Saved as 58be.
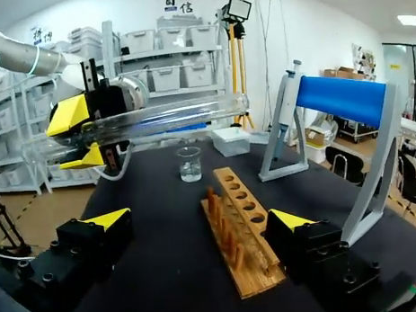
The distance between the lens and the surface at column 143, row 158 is 0.71 metres.
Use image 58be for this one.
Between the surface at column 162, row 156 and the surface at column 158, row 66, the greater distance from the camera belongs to the surface at column 158, row 66.
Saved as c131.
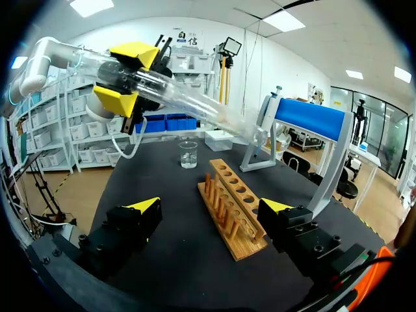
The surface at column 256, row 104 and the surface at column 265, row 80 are 0.65 metres apart.
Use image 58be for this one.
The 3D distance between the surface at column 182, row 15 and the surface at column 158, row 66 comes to 0.78 metres.
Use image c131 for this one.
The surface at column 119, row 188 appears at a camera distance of 0.35 metres.
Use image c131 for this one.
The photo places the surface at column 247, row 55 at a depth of 2.23 metres.
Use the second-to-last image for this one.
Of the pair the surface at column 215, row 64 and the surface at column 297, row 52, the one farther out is the surface at column 297, row 52.
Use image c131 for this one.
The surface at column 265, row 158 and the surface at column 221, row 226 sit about 0.42 metres from each other.
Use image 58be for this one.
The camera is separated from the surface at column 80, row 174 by 1.81 metres.
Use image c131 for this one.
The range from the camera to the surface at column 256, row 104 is 2.75 metres.
